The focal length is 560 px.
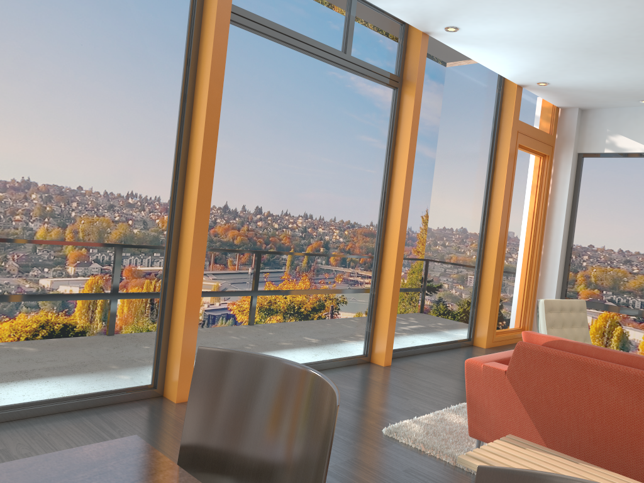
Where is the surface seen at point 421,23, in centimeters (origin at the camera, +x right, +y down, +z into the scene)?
(88, -190, 497)

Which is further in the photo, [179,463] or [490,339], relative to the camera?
[490,339]

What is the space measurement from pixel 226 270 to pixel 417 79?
258 cm

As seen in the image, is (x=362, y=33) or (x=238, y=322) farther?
(x=362, y=33)

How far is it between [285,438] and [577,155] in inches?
287

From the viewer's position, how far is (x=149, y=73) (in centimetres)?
353

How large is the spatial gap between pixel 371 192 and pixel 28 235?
2.97 m

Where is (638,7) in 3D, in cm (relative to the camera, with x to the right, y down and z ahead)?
(236, -171, 416)

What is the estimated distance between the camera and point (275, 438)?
1.30 metres

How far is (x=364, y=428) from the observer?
3.60 meters

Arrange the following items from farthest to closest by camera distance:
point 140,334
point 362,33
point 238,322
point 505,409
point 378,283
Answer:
point 378,283
point 362,33
point 238,322
point 140,334
point 505,409

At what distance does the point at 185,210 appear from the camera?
374 cm

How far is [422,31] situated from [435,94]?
762 millimetres

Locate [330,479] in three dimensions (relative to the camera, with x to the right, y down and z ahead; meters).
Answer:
(0.04, 1.24, 2.84)

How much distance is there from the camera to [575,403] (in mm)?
2676

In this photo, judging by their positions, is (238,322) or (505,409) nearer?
(505,409)

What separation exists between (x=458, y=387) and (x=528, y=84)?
372 centimetres

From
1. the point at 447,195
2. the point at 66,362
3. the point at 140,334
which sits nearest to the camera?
the point at 66,362

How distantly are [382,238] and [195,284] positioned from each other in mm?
2170

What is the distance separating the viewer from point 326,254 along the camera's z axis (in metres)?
4.84

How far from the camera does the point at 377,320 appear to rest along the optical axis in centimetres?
535

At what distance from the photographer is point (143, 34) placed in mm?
3475

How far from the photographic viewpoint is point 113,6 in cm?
333
